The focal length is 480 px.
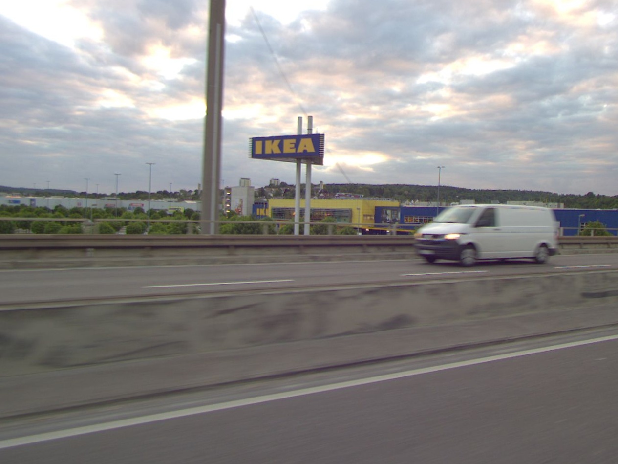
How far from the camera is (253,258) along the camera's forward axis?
14573 mm

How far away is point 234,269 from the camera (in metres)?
12.5

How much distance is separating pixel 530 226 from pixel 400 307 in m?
11.1

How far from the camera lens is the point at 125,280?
996 cm

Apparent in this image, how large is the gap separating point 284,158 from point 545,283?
68292mm

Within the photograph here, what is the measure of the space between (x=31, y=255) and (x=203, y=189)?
790cm

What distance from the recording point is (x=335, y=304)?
5.76 meters

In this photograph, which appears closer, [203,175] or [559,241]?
[559,241]

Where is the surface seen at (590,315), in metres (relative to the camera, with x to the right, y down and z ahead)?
(4.43, 1.27, 7.25)

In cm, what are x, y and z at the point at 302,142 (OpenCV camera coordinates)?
(-93, -1266, 7051)

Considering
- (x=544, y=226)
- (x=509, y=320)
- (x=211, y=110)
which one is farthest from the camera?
(x=211, y=110)

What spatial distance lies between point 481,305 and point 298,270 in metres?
6.24

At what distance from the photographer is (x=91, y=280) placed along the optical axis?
10.0 m

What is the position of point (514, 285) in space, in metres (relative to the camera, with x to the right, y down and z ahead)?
(3.15, 0.78, 7.14)

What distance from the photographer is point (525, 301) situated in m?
7.17

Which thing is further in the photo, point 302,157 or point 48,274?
point 302,157

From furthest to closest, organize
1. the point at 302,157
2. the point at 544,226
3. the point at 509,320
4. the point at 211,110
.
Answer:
the point at 302,157 > the point at 211,110 > the point at 544,226 > the point at 509,320

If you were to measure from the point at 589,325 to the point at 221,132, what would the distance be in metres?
15.9

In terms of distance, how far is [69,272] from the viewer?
1143cm

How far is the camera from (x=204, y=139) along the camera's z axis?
19649mm

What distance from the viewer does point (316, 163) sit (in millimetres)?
79403

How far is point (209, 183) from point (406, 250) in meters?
8.21

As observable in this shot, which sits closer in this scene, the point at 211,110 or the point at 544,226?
the point at 544,226
